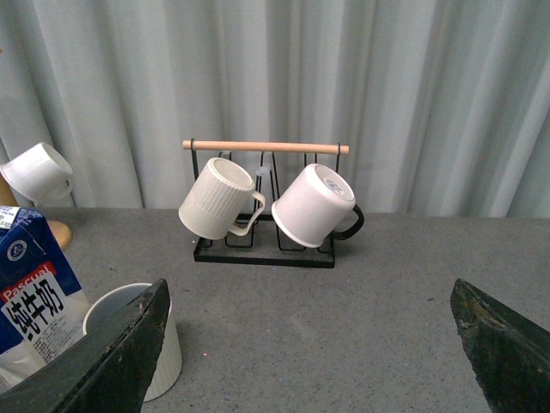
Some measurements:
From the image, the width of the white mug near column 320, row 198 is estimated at 11.2 cm.
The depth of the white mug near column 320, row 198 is 44.7 cm.
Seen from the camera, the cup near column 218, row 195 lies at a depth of 46.6 cm.
